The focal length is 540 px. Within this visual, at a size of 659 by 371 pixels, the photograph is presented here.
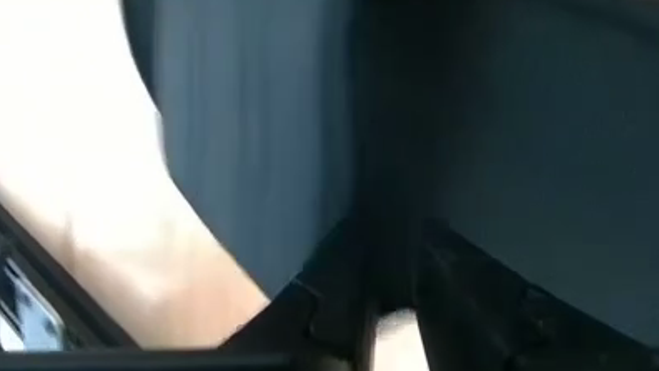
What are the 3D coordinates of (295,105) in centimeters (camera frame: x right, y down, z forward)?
(-0.6, -1.4, 9.7)

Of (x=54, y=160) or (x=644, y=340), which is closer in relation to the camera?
(x=644, y=340)

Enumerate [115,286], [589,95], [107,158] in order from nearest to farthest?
[589,95]
[107,158]
[115,286]

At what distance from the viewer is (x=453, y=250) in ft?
0.286

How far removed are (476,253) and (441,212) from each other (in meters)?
0.034

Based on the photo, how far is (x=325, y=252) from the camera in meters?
0.089

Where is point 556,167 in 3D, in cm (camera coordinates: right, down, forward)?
(4.3, -0.4, 10.1)

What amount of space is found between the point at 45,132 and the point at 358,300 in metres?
0.296

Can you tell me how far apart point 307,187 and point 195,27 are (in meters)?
0.042

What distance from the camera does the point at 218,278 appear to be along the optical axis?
23.8cm

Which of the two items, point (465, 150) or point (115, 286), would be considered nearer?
point (465, 150)

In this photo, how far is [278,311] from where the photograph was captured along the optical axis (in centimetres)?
6.8

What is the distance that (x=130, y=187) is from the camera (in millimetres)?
267

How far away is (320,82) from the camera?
9.2 centimetres

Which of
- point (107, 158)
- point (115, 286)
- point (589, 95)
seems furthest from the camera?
point (115, 286)

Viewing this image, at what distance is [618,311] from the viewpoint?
102mm

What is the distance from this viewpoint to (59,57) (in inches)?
10.81

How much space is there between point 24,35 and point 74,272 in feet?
0.477

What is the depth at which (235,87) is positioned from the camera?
107mm

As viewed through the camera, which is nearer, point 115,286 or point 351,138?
point 351,138

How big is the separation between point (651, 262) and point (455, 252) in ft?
0.126

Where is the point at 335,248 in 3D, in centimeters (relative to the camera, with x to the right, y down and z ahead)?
(0.1, 1.0, 8.9)
